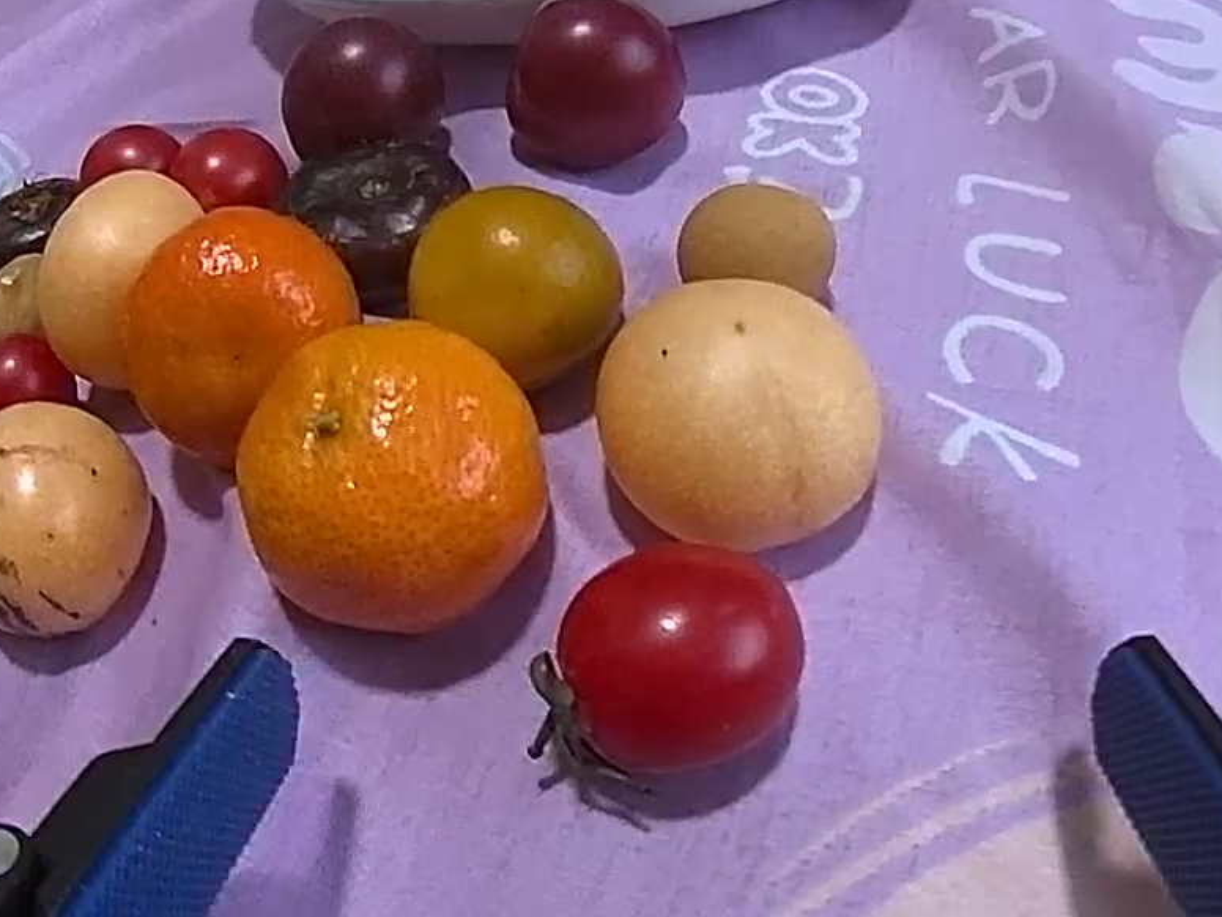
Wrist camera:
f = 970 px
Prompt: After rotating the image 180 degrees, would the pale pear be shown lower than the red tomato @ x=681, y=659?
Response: Yes.

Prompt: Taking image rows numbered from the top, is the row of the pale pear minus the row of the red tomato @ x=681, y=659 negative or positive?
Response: Negative.

